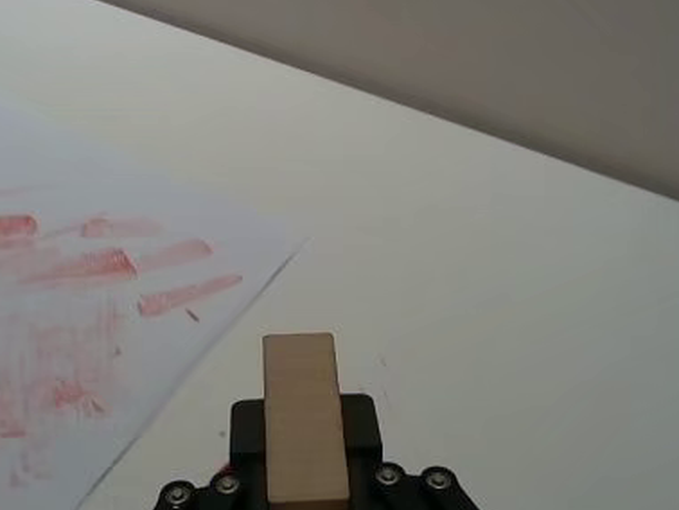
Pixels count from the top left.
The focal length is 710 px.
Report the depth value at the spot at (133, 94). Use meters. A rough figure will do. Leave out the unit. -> 0.35
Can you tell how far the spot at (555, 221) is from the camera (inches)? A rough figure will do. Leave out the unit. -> 13
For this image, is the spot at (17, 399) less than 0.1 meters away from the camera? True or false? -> False.
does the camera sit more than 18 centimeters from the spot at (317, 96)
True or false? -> True.
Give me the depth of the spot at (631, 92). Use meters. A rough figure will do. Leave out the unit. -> 0.36
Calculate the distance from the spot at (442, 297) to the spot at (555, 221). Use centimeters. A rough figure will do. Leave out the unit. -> 8
